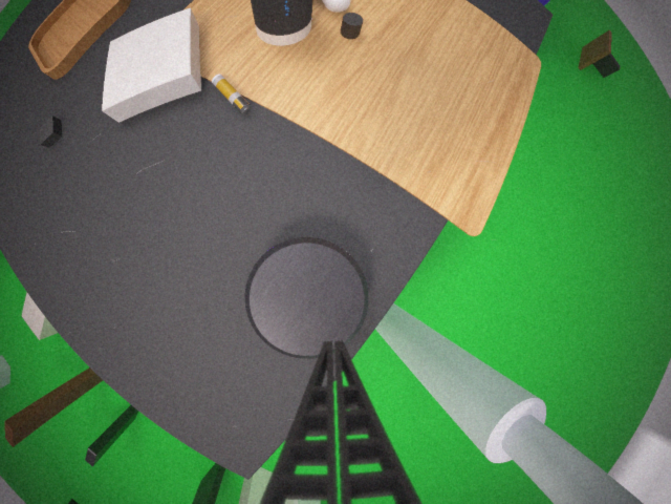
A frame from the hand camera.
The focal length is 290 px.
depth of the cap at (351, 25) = 20 cm
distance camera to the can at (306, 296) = 19 cm
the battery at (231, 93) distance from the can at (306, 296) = 17 cm
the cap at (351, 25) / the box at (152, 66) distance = 17 cm
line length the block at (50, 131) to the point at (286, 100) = 26 cm
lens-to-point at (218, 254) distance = 21 cm
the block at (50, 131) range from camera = 17 cm
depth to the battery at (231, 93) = 20 cm
